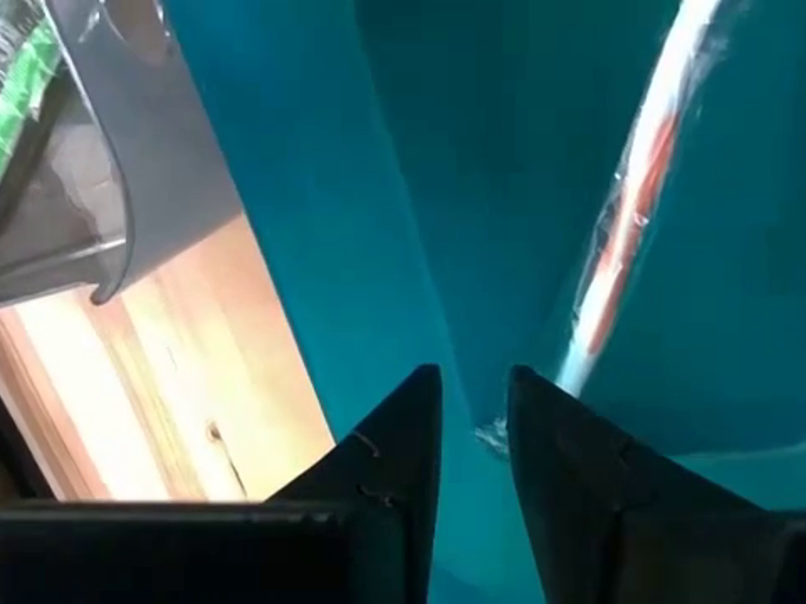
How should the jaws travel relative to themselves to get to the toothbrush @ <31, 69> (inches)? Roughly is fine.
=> left: 5 inches, up: 3 inches and forward: 4 inches
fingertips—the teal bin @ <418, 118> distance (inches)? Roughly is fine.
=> 3 inches
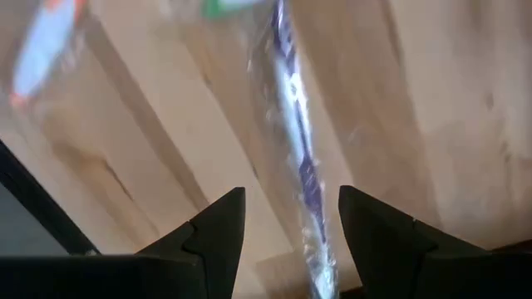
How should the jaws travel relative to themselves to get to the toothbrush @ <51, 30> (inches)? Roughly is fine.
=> left: 5 inches, up: 3 inches and forward: 2 inches
